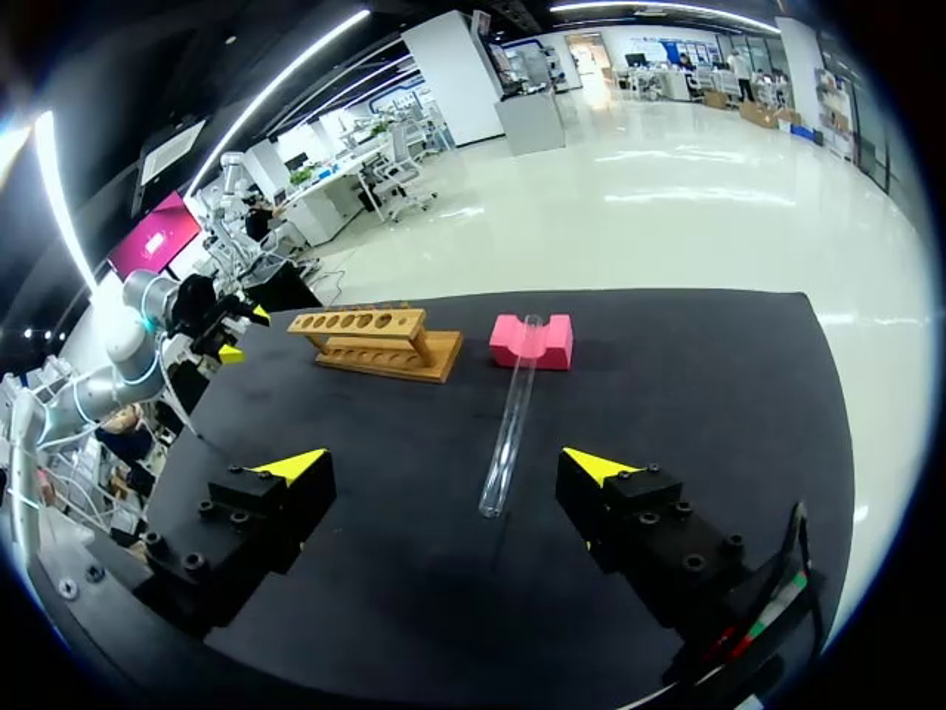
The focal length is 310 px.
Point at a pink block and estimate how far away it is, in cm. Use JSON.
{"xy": [553, 340], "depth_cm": 29.1}
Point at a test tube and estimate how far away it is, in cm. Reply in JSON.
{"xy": [523, 373], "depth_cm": 32.2}
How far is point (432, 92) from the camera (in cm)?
375.0
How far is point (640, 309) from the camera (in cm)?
31.5
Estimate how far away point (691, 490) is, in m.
0.179
